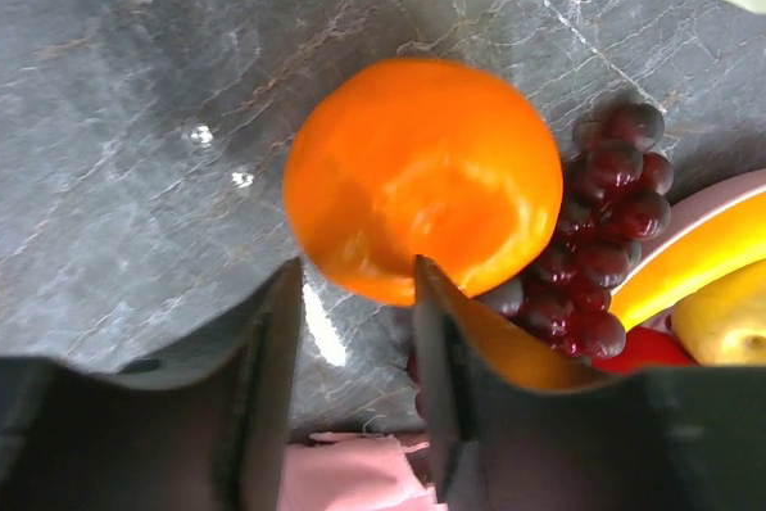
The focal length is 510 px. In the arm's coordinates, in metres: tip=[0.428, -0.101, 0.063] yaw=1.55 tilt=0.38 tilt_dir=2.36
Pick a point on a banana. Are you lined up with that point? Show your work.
Banana: at (712, 238)
Where the gripper would land: (357, 267)
Gap right in the image ≈ 0.178 m
Gap up in the image ≈ -0.046 m (measured parallel to the ground, though from here the point appears above the landing spot)
Image right, in the arm's axes = (cos(yaw), sin(yaw)) = (cos(1.55), sin(1.55)) = (0.021, 1.000)
Image up, in the arm's axes = (-sin(yaw), cos(yaw)) = (-1.000, 0.021)
Move = gap right * image right + gap up * image up = 0.178 * (0.021, 1.000) + (-0.046) * (-1.000, 0.021) = (0.050, 0.177) m
Goal = tip + move = (0.428, -0.101) + (0.050, 0.177) = (0.478, 0.076) m
Distance to move = sqrt(0.050^2 + 0.177^2) = 0.184 m
Lined up (within 0.02 m)? 0.184 >= 0.02, so no
